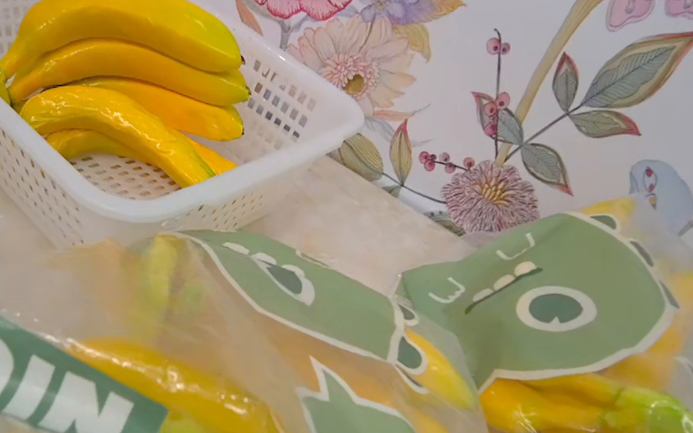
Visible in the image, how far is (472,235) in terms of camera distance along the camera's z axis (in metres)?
0.624

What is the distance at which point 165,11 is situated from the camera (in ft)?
1.311

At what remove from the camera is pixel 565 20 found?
534 mm

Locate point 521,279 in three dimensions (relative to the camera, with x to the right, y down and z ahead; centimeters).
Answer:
(11.7, 4.4, 42.1)

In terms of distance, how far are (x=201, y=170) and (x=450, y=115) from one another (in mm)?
280

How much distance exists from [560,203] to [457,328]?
22.5cm

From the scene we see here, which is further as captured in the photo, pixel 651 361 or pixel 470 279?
pixel 470 279

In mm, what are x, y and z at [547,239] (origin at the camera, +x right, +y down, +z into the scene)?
(140, 18, 446)

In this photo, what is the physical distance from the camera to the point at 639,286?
392 mm

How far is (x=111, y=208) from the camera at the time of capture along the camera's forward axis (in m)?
0.263

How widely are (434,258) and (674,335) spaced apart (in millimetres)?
208

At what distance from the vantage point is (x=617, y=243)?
0.426 meters

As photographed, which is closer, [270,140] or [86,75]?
[86,75]

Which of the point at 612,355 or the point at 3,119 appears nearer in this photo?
the point at 3,119

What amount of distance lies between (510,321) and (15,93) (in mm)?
393

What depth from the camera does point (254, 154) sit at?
1.625 ft

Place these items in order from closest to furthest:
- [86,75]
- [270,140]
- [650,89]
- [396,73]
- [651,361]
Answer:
[651,361] < [86,75] < [270,140] < [650,89] < [396,73]

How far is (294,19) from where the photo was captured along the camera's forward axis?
24.08 inches

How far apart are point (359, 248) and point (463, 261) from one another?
9.1 cm

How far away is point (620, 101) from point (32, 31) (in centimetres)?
49.3

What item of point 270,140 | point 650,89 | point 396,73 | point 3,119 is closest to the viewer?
point 3,119

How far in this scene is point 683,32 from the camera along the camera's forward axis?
1.683 feet

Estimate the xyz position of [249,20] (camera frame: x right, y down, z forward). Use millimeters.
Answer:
(-116, -206, 631)
